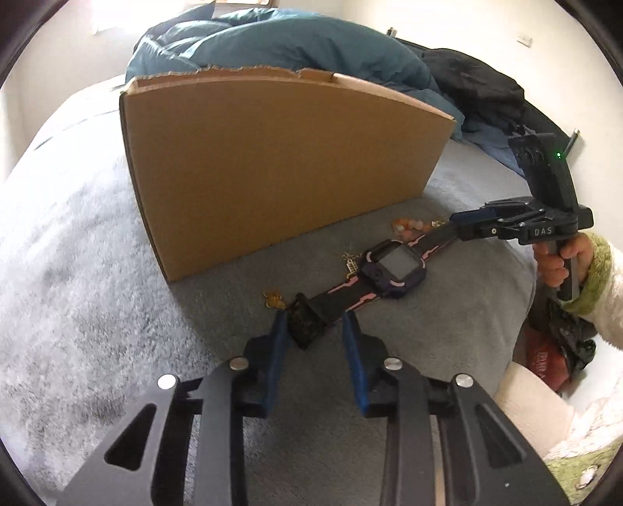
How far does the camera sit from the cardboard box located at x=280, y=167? About 0.117 m.
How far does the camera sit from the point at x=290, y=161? About 0.118 m.
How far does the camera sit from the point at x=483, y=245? About 0.232 m.
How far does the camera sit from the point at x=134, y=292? About 0.116 m.
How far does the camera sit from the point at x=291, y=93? About 0.087 m.
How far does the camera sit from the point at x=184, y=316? About 0.116 m.
